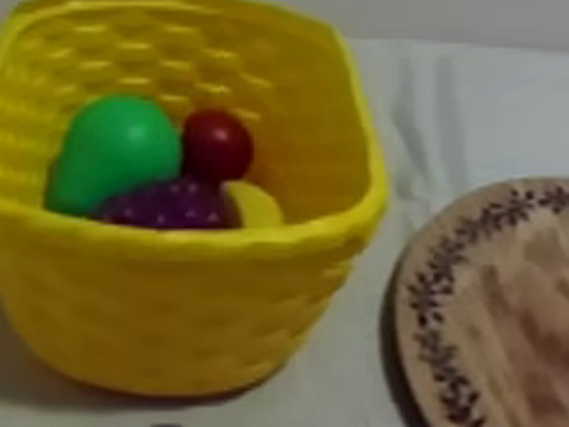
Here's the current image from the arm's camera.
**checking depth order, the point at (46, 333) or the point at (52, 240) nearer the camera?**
the point at (52, 240)

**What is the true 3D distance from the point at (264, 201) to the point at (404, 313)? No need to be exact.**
roughly 0.10 metres

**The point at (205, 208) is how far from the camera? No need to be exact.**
roughly 0.41 metres

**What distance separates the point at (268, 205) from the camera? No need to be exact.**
roughly 0.46 metres

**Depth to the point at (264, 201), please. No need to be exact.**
roughly 0.46 metres

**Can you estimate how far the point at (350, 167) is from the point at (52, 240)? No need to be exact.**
roughly 0.16 metres

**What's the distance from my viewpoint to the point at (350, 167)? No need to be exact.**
roughly 0.41 metres

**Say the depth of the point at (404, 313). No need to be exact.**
roughly 0.43 metres

